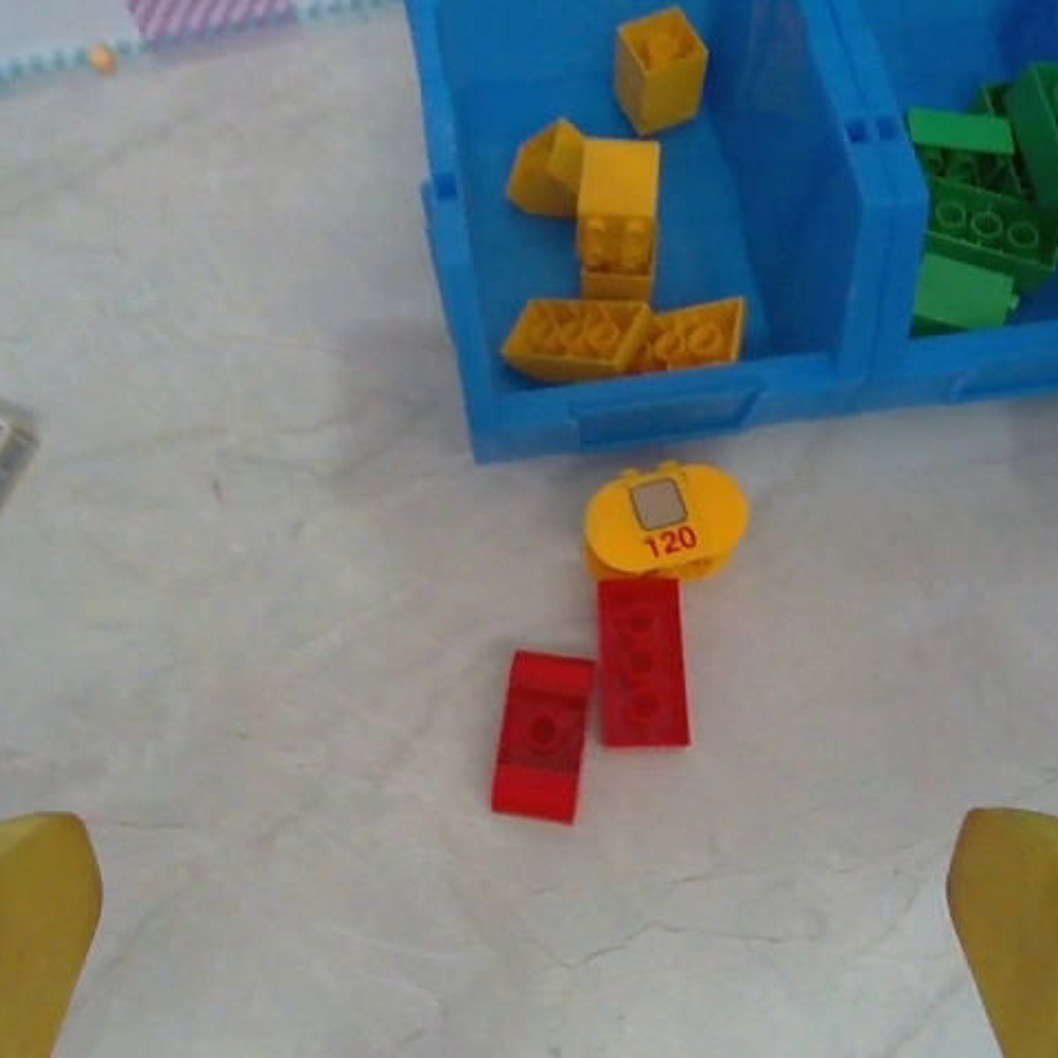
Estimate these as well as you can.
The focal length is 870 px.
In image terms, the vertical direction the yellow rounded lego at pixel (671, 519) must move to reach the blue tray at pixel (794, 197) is up.
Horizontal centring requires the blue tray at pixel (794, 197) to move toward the left.
